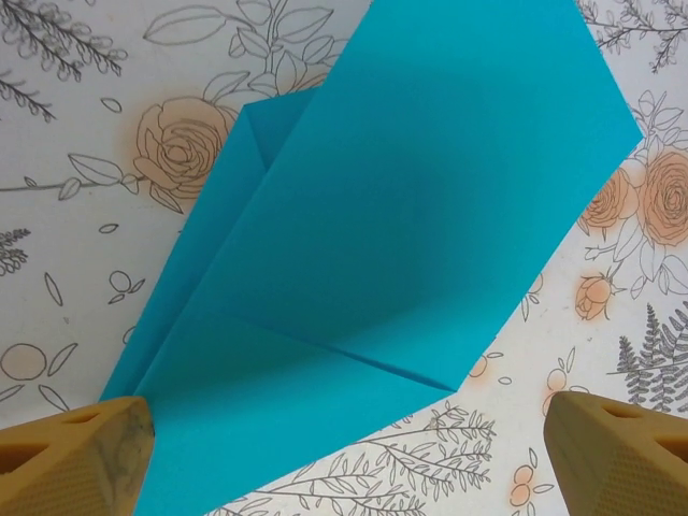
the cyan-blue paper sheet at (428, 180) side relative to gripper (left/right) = right
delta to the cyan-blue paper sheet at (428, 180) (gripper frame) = 0.019 m to the right, 0.045 m up, 0.031 m forward
